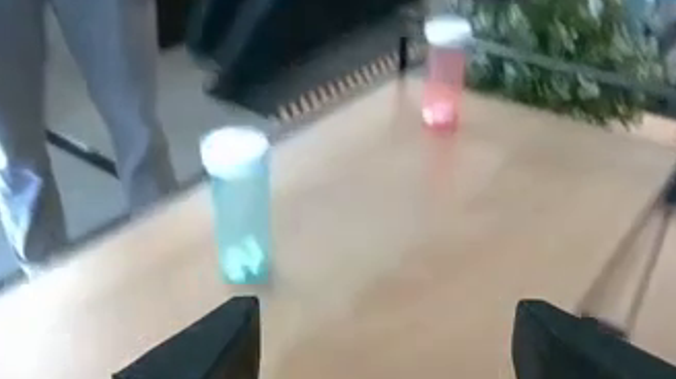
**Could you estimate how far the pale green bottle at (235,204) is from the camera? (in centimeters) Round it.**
26 centimeters

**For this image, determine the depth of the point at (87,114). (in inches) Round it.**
107 inches

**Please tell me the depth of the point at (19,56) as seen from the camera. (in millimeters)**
1228 millimeters

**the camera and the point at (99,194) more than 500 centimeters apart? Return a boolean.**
false

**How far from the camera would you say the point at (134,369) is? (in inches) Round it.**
3 inches

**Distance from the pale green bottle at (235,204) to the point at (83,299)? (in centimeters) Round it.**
8 centimeters

